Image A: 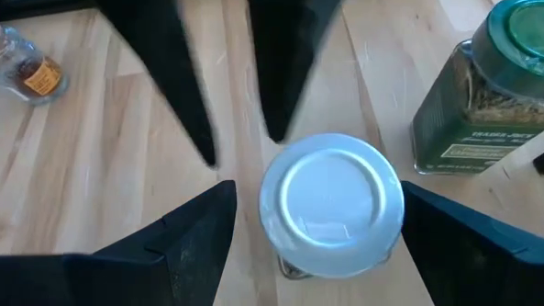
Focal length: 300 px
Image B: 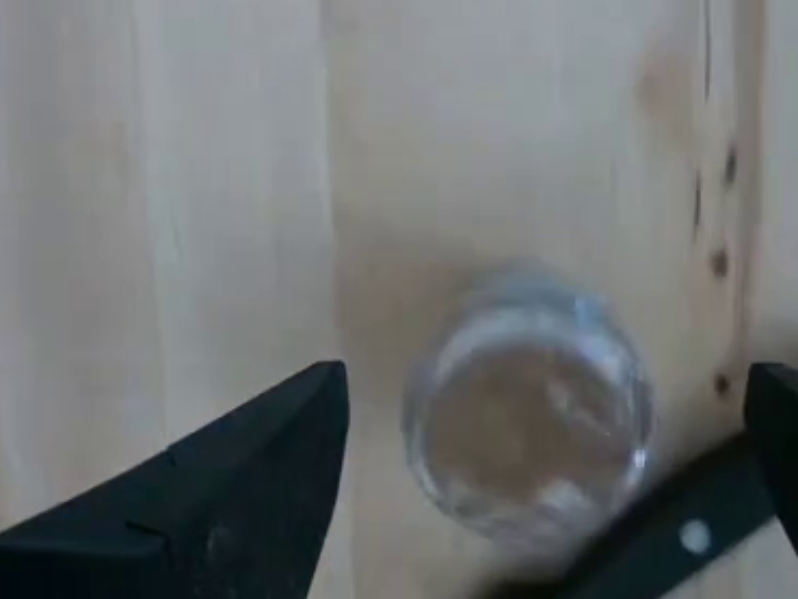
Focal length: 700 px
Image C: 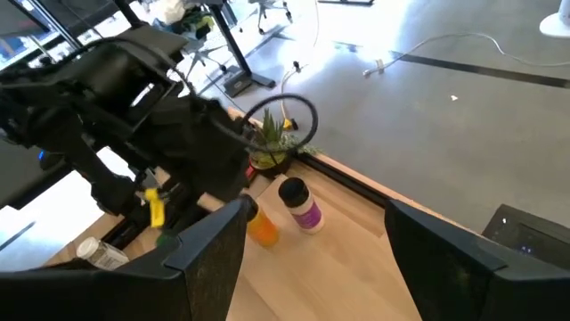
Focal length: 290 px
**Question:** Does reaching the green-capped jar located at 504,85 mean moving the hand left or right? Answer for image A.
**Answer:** right

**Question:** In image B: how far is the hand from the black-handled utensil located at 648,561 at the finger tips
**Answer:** around 0.064 meters

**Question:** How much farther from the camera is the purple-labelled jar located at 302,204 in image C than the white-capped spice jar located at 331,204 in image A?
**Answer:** 0.369 meters

